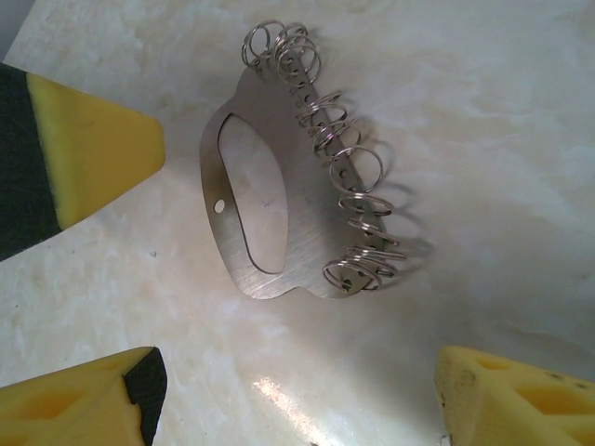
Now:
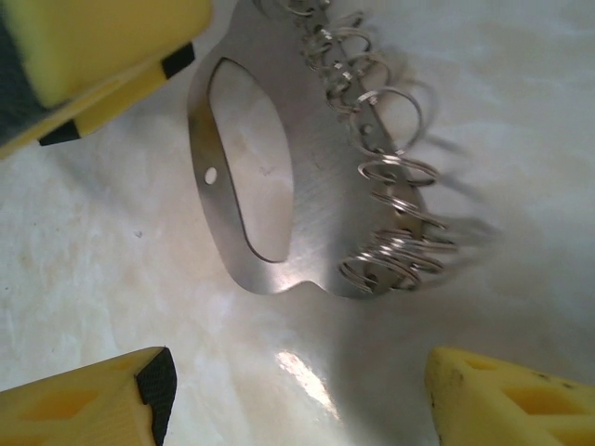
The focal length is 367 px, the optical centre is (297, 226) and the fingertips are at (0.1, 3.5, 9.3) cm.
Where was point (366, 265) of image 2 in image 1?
[344, 272]
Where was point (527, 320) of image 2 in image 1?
[454, 308]
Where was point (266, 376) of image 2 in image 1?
[265, 365]
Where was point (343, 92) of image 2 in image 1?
[326, 145]
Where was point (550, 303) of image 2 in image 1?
[469, 296]
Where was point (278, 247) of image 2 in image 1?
[275, 262]
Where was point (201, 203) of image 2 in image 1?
[211, 228]
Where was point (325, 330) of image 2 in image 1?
[312, 324]
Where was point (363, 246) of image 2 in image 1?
[341, 256]
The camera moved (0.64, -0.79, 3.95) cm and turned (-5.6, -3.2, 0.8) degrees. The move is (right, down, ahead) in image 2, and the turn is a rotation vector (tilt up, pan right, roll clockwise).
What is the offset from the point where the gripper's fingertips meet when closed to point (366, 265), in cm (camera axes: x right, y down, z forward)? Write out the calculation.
Same point in image 1: (344, 272)
Lens distortion: small
Without the rotation = (344, 272) rotated by (5.6, 3.2, -0.8) degrees = (365, 235)
Disparity in y = 235 - 265 = -30 px
Pixels from centre = 235 - 226 = 9 px
Depth = (focal length * move down - pixels from centre * move ahead) / disparity = (367 * (-0.79) - 9 * 3.95) / (-30) = (-289.93 - 35.55) / (-30) = -325.48 / (-30) = 10.8 cm
Right of the camera = (x - centre x) * depth / focal length = (366 - 297) * 10.8 / 367 = 2.0 cm
Down from the camera = (y - centre y) * depth / focal length = (265 - 226) * 10.8 / 367 = 1.1 cm
Offset = (right, down, depth) - fingertips = (2.0, 1.1, 10.8) - (0.1, 3.5, 9.3) = (1.9, -2.4, 1.5) cm
Would the fingertips close on that exact spot? no
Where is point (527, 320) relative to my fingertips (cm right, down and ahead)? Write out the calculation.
Same point in image 1: (454, 308)
Lens distortion: small
Without the rotation = (454, 308) rotated by (5.6, 3.2, -0.8) degrees = (477, 270)
Disparity in x = 477 - 527 = -50 px
Pixels from centre = 477 - 297 = 180 px
Depth = (focal length * move right - pixels from centre * move ahead) / disparity = (367 * 0.64 - 180 * 3.95) / (-50) = (234.88 - 711) / (-50) = -476.12 / (-50) = 9.5 cm
Right of the camera = (x - centre x) * depth / focal length = (527 - 297) * 9.5 / 367 = 6.0 cm
Down from the camera = (y - centre y) * depth / focal length = (320 - 226) * 9.5 / 367 = 2.4 cm
Offset = (right, down, depth) - fingertips = (6.0, 2.4, 9.5) - (0.1, 3.5, 9.3) = (5.9, -1.1, 0.2) cm
Would the fingertips close on that exact spot? no
